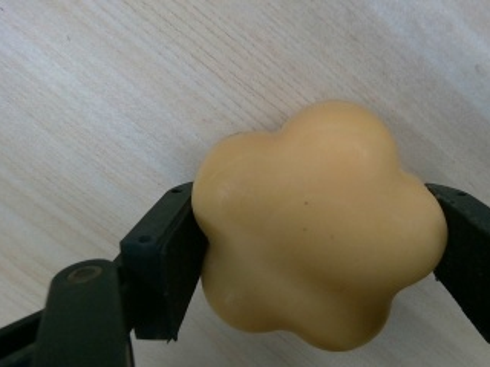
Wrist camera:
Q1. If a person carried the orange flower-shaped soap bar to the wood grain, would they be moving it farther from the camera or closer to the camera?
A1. Farther.

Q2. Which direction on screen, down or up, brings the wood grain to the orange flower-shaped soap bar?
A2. Down.

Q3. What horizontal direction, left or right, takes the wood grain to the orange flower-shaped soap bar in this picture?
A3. Right.

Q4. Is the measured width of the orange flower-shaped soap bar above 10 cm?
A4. Nope.

